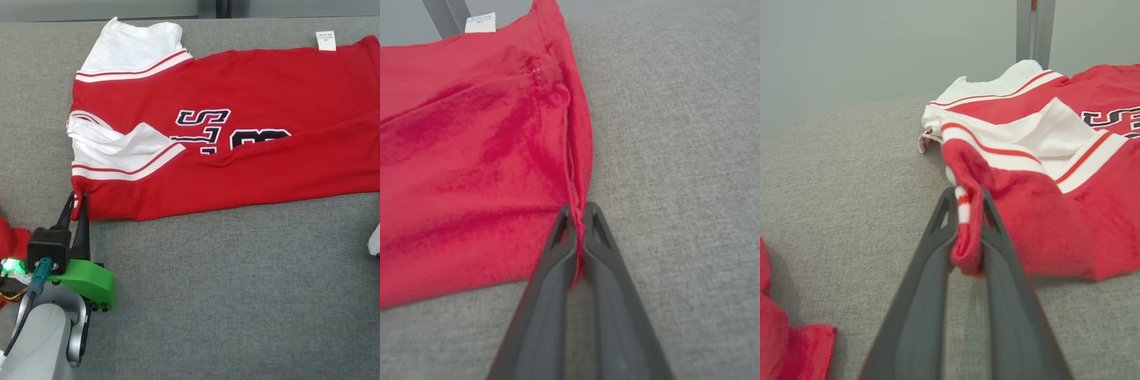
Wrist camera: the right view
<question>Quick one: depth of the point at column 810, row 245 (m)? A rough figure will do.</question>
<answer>0.18 m from the camera.</answer>
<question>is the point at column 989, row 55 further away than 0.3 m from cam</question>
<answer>yes</answer>
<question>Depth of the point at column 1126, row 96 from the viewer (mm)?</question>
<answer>Depth: 244 mm.</answer>
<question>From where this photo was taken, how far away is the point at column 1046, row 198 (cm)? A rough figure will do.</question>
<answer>That's 12 cm.</answer>
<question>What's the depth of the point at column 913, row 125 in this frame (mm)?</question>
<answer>Roughly 273 mm.</answer>
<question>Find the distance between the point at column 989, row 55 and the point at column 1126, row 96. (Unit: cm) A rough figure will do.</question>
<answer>Estimated: 42 cm.</answer>
